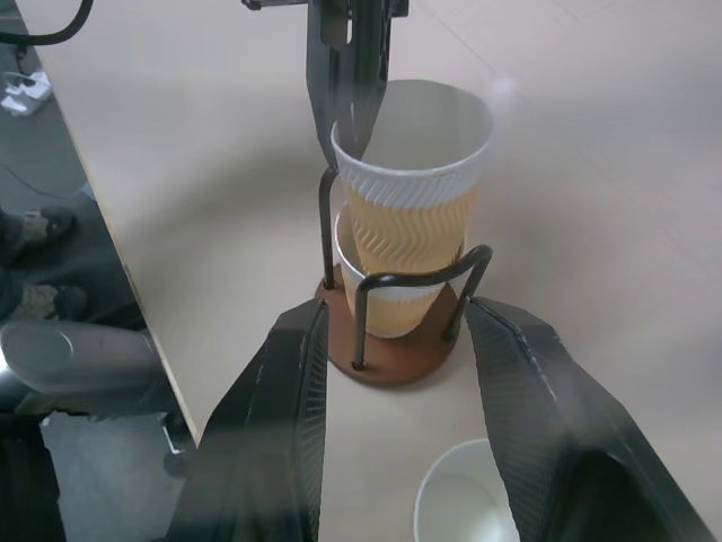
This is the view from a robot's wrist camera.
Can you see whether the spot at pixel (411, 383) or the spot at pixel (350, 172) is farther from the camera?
spot at pixel (411, 383)
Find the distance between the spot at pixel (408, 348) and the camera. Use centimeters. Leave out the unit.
30.3
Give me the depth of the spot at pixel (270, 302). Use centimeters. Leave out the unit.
32.3
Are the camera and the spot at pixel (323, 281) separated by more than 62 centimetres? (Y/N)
N.
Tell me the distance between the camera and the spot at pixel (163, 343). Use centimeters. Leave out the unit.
30.9
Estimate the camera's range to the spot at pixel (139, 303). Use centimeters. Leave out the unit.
32.3
